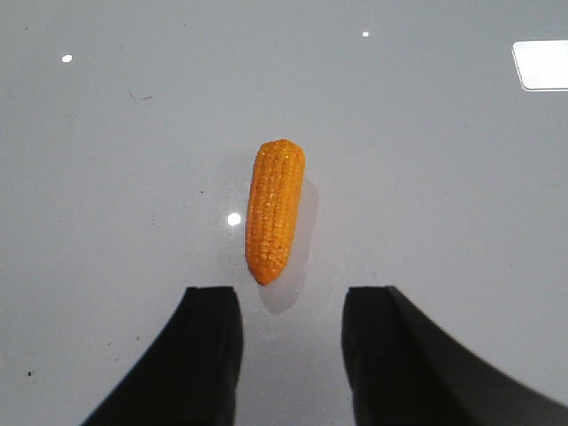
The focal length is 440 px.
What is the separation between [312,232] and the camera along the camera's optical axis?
394mm

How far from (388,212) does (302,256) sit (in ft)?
0.29

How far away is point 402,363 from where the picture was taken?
8.7cm

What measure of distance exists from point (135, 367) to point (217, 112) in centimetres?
42.8

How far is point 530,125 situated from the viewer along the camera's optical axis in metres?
0.43

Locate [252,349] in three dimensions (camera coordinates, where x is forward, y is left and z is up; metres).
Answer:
(0.344, 0.023, -0.115)

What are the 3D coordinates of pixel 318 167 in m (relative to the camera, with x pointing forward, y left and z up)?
(0.433, -0.037, 0.035)

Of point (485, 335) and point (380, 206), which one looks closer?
point (485, 335)

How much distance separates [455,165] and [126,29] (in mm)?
457

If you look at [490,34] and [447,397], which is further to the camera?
[490,34]

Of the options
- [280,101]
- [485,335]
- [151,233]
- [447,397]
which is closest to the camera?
[447,397]

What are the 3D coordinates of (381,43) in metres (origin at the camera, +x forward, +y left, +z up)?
(0.521, -0.118, 0.189)

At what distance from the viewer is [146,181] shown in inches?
17.56

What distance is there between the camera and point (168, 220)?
41.8 centimetres

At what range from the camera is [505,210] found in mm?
384

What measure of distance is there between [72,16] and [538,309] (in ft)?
2.18

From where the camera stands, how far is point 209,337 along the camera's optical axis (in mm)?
93

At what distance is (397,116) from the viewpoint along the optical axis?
456 millimetres

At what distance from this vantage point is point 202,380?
0.265 ft

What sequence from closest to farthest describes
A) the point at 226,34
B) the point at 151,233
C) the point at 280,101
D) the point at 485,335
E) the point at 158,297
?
the point at 485,335, the point at 158,297, the point at 151,233, the point at 280,101, the point at 226,34

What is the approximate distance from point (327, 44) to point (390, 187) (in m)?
0.22

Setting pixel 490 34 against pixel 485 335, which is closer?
pixel 485 335

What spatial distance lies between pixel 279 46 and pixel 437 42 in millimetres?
185
